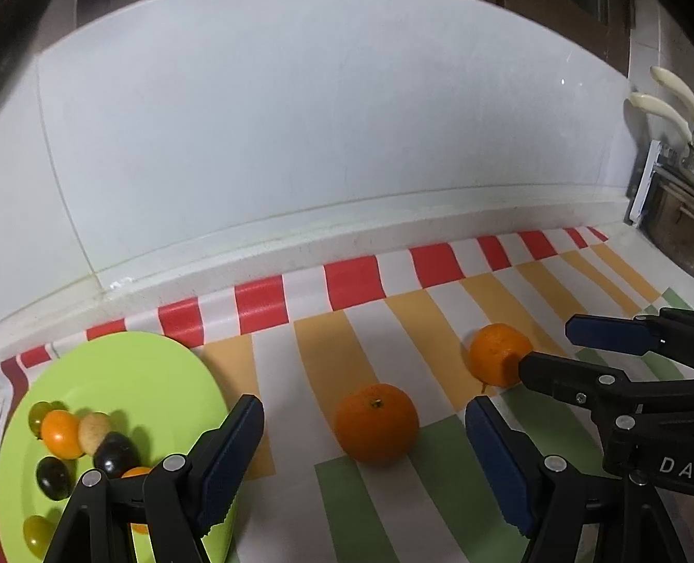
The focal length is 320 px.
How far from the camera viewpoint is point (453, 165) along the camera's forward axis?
259 millimetres

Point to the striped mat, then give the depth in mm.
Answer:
(420, 560), 98 mm

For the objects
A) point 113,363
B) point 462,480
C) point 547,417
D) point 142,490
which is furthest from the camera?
point 113,363

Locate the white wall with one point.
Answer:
(317, 120)

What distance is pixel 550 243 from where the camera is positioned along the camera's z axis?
0.300m

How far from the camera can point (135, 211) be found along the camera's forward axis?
0.187 metres

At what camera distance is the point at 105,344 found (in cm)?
18.6

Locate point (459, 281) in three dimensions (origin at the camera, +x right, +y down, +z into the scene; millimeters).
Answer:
(96, -1, 260)

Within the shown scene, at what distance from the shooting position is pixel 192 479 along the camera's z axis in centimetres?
6.4

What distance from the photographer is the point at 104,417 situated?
5.34 inches

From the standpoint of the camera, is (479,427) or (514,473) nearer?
(514,473)

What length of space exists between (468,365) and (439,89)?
21.0cm

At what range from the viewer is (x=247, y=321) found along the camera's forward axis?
0.226 meters

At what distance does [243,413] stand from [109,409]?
0.147 meters

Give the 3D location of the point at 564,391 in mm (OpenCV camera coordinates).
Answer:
(89, 43, 102)

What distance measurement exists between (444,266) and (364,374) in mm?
130

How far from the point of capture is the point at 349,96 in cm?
19.8

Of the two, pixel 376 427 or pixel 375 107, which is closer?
pixel 376 427

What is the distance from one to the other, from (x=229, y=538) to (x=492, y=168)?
1.123 ft
